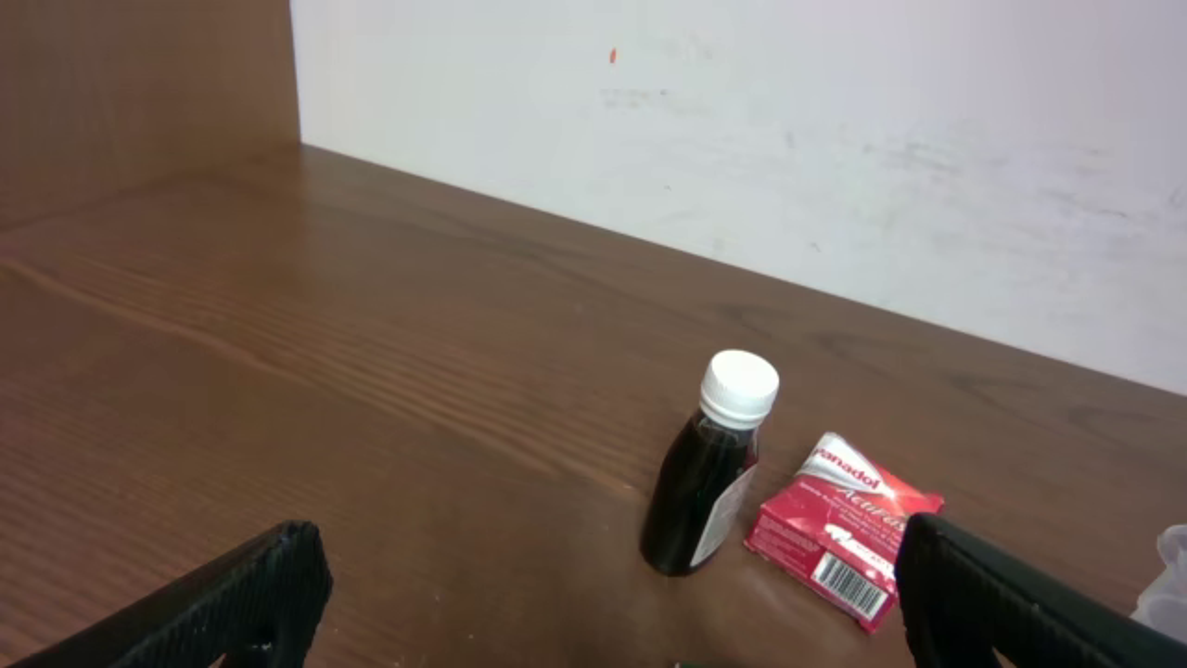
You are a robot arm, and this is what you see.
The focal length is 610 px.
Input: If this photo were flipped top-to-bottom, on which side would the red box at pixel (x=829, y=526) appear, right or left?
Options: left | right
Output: right
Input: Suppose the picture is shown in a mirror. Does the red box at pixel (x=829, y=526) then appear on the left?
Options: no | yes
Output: yes
